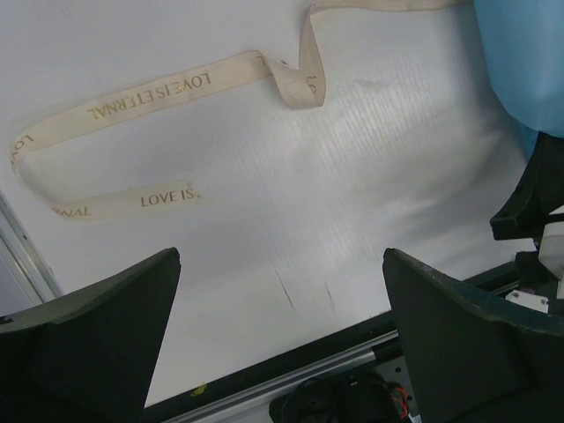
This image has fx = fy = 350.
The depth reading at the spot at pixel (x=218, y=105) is 13in.
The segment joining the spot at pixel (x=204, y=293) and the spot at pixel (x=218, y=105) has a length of 7in.
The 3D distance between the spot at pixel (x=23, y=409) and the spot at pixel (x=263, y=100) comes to 12in.
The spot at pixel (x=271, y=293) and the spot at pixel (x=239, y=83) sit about 8in from each other.
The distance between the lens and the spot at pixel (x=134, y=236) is 14in.
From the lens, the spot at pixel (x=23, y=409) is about 3in away.
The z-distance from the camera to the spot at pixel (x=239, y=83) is 13in.
